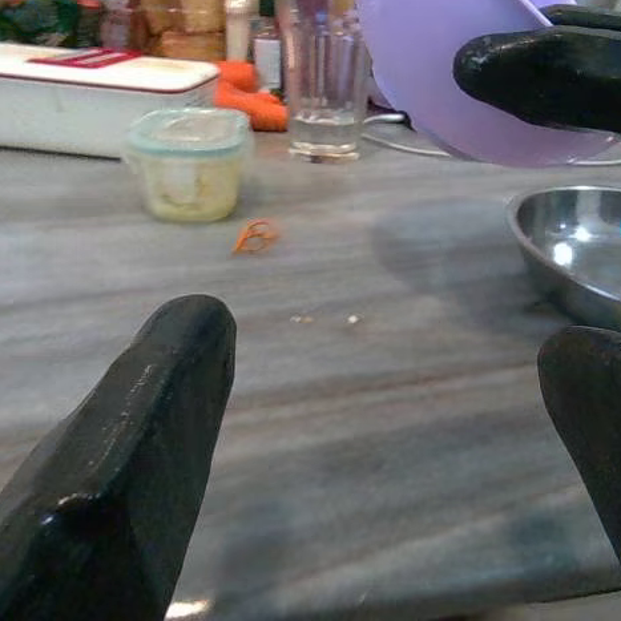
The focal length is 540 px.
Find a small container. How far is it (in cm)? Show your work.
Position in the image: (189, 152)
Edge pixels: (128, 164), (242, 164)
Apparent size = 242 − 128 = 114 px
Real size ≈ 6.1 cm
Distance = focal length × real size / apparent size = 540 × 6.1 / 114 = 28.9 cm
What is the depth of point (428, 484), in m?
0.155
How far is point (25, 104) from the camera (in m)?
0.365
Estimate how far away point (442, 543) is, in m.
0.140
